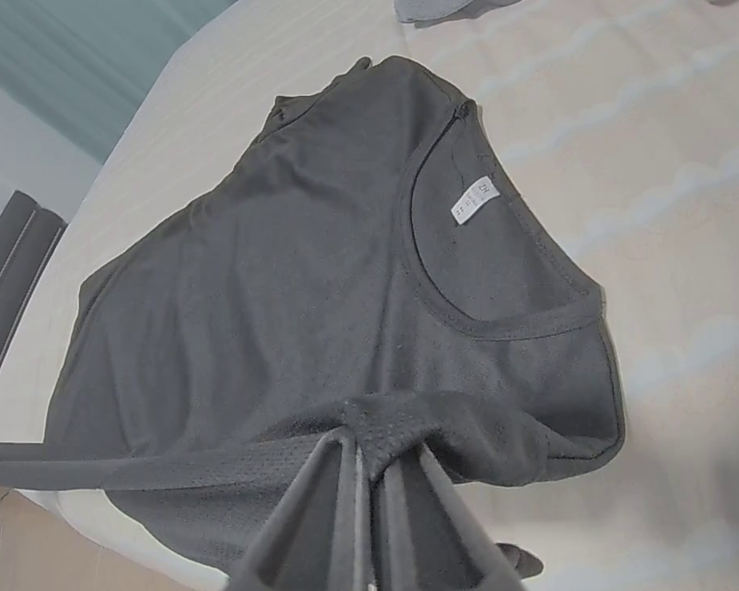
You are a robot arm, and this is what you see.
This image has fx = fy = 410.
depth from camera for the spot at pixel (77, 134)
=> Around 209.4 centimeters.
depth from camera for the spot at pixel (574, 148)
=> Around 22.8 centimeters.
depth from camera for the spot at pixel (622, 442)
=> Around 15.9 centimeters.
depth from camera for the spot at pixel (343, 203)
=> Around 32.2 centimeters.
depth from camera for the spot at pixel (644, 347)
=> Around 16.8 centimeters.
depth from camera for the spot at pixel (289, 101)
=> Around 43.8 centimeters.
